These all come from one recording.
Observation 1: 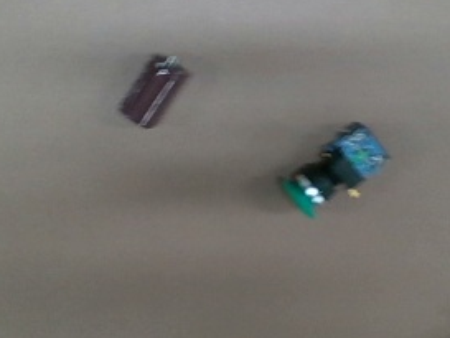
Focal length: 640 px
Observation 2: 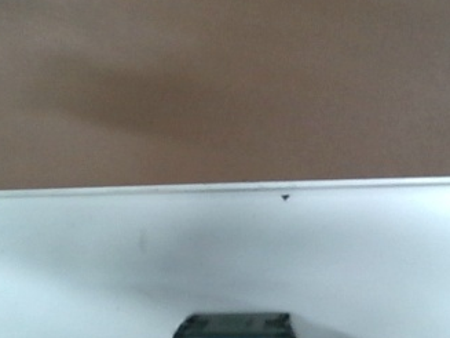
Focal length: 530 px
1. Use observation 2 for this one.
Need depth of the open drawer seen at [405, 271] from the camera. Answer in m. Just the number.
0.154
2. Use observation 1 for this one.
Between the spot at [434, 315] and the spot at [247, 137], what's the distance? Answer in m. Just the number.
0.222
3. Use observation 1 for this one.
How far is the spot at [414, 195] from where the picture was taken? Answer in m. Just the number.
0.516
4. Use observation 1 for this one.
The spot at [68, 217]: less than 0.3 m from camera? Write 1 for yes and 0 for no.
0
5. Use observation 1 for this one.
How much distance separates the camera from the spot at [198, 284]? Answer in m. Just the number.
0.536
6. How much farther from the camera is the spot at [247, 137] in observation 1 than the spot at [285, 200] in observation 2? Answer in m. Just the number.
0.342
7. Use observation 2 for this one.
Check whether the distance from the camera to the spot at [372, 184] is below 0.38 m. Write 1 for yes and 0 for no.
1
